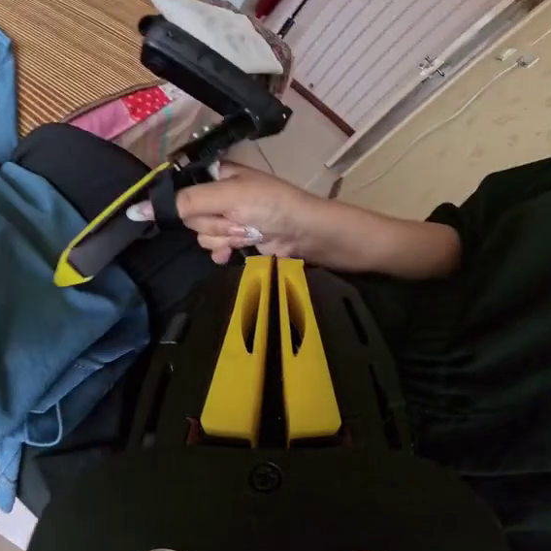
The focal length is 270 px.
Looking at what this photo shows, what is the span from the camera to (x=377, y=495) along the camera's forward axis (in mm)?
43

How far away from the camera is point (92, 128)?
1.338ft

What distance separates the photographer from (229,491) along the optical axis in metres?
0.045

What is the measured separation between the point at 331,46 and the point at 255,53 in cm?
210.4

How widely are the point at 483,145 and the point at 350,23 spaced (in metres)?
2.103

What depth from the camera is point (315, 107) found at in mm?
2592

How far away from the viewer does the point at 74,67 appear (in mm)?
395

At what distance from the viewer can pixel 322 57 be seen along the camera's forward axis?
215.6cm

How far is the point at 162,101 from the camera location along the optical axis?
1.738 feet

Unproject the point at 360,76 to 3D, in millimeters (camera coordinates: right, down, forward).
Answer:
(817, -1917, 2129)

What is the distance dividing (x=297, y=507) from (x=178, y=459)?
2.7 centimetres

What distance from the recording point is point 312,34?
199.9cm

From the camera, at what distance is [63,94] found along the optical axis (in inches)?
14.31

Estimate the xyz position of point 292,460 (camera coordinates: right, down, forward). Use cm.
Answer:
(0.3, 3.9, 5.1)

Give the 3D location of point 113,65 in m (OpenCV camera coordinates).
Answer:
(-0.387, -0.488, 0.456)
